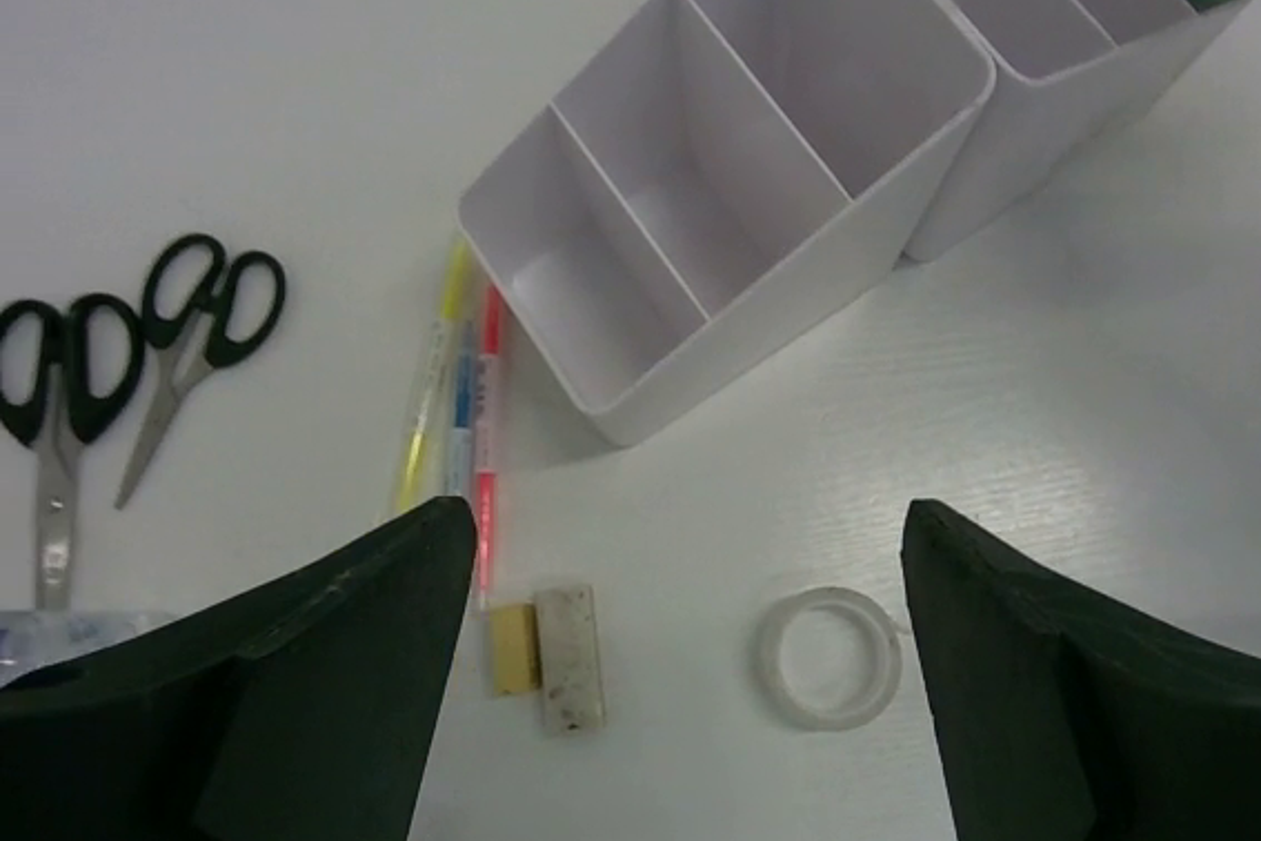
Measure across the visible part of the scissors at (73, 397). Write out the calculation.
Physical span ~ 10.4 cm
Edge pixels: (73, 303), (73, 559)
Span in pixels = 559 - 303 = 256 px
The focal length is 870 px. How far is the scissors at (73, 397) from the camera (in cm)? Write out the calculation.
Depth = focal length * physical span / span in pixels = 870 * 10.4 / 256 = 35.3 cm
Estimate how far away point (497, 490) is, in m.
0.34
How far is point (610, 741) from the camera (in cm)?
32.3
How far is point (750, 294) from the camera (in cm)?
26.0
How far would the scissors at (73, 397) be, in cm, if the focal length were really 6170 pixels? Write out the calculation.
Depth = focal length * physical span / span in pixels = 6170 * 10.4 / 256 = 250.7 cm
